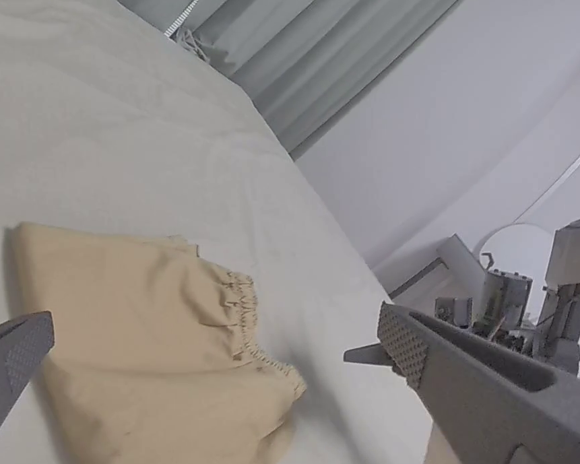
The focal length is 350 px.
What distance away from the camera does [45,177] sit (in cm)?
28.4

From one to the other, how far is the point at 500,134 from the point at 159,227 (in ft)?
7.29

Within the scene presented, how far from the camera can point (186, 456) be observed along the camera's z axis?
22.9cm

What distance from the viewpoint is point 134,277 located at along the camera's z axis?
28.4 centimetres

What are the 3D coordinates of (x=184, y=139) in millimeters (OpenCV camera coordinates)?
(-199, -175, 630)

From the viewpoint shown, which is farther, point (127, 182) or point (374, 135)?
point (374, 135)

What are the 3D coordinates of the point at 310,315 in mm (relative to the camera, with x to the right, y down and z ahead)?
(36, 141, 609)

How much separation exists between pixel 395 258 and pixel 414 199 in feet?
1.54

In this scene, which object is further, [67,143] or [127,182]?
[127,182]

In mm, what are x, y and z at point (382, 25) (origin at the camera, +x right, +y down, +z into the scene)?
(559, -1085, 1707)

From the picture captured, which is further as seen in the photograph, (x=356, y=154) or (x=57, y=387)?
(x=356, y=154)

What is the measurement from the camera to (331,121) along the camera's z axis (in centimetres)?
221.6

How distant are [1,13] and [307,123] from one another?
6.220 ft

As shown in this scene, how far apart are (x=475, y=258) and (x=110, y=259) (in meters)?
2.43

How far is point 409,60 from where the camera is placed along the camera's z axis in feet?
6.71

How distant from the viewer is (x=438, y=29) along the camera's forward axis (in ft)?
6.46

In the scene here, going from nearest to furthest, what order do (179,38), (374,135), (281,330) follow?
(281,330), (179,38), (374,135)

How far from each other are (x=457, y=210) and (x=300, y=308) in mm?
2106

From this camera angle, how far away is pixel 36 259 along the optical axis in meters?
0.21

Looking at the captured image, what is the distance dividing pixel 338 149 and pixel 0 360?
2.27 meters

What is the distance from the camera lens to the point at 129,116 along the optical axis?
49.7 cm

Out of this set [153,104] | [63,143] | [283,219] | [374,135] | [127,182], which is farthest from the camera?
[374,135]

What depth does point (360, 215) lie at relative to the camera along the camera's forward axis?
7.435 feet
